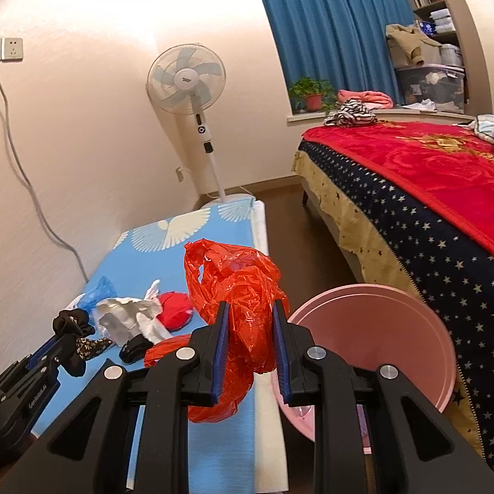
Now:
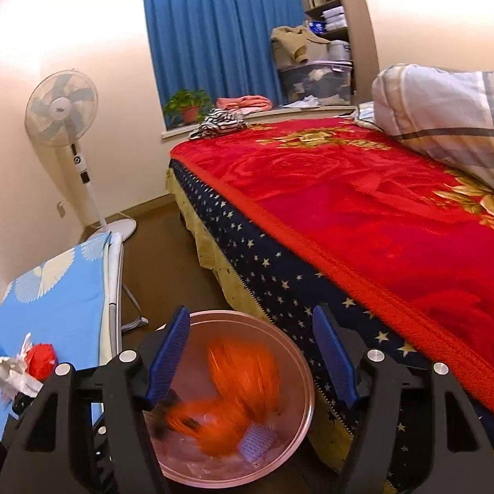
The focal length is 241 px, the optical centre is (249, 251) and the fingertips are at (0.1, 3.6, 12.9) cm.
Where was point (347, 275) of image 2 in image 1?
out of view
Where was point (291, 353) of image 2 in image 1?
[438, 333]
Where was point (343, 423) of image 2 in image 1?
[470, 401]
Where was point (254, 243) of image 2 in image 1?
[431, 227]
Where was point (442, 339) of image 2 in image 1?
out of view
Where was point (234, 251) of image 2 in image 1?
[400, 233]
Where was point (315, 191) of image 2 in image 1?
[473, 192]
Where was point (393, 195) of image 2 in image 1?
out of view
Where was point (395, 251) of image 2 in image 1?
out of view
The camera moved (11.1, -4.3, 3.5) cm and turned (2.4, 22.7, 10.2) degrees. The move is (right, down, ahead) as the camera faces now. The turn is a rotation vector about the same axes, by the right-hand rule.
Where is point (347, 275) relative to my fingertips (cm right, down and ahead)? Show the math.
In image 1: out of view, so can't triangulate
Depth ≈ 18.5 cm
Right of the camera ≈ 8.0 cm
Down from the camera ≈ 2.0 cm
Offset = (right, down, depth) − fingertips = (8.0, 2.0, 18.5) − (0.1, 3.6, 12.9) = (7.9, -1.6, 5.6) cm
Between the fingers? no
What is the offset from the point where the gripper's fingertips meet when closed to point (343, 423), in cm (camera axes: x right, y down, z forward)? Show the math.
In image 1: (470, 401)
Lens distortion: large, but it mostly cancels out here
Without the rotation = (470, 401) rotated by (-2.4, -22.7, -10.2) degrees = (356, 353)
Shift in y = 353 − 423 = -70 px
Pixels from centre = 353 − 251 = 102 px
Depth = (focal length × move down − pixels from centre × move ahead) / shift = (241 × (-4.3) − 102 × 3.5) / (-70) = (-1036.3 − 357) / (-70) = -1393.3 / (-70) = 19.9 cm
Right of the camera ≈ 10.2 cm
Down from the camera ≈ 18.9 cm
Offset = (right, down, depth) − fingertips = (10.2, 18.9, 19.9) − (0.1, 3.6, 12.9) = (10.1, 15.3, 7.0) cm
Between the fingers? no
